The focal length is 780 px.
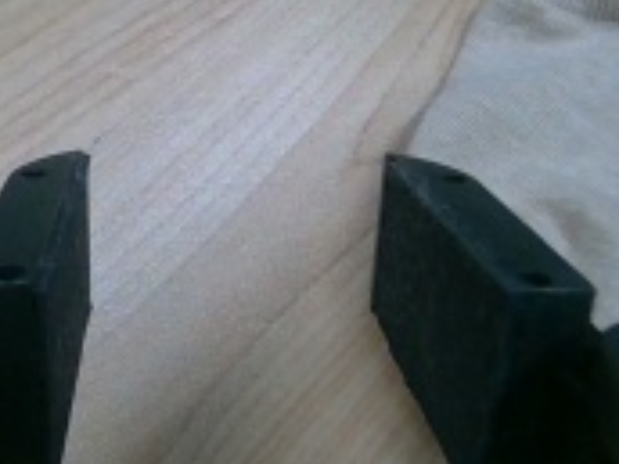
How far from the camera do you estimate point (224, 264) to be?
150 millimetres

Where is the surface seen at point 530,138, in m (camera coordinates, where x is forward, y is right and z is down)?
(0.171, 0.044, -0.020)

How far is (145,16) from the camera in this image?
6.96 inches

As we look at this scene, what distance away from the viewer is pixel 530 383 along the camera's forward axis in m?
0.080

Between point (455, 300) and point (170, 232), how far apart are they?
7.7 centimetres

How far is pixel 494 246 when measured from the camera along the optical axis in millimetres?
85

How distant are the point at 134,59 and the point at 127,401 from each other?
0.077 metres

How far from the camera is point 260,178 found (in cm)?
16.1

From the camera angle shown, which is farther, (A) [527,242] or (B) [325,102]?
(B) [325,102]

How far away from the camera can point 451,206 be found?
0.093 metres

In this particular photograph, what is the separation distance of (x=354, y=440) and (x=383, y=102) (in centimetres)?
7.4

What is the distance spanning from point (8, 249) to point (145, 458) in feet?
0.215

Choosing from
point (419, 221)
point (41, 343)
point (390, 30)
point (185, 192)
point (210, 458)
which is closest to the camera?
point (41, 343)

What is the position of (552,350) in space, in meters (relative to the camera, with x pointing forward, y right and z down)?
(0.079, 0.022, 0.011)

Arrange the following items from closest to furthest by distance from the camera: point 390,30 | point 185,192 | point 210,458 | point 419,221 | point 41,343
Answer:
point 41,343
point 419,221
point 210,458
point 185,192
point 390,30

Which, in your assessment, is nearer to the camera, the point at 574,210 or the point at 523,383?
the point at 523,383

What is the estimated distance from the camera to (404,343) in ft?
0.335

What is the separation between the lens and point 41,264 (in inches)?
2.89

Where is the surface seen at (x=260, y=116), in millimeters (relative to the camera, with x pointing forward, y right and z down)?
(168, -11, -25)

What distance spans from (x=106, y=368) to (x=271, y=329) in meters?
0.031

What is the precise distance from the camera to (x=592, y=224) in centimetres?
16.2

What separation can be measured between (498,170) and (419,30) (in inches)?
1.64

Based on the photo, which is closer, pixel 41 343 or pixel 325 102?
pixel 41 343
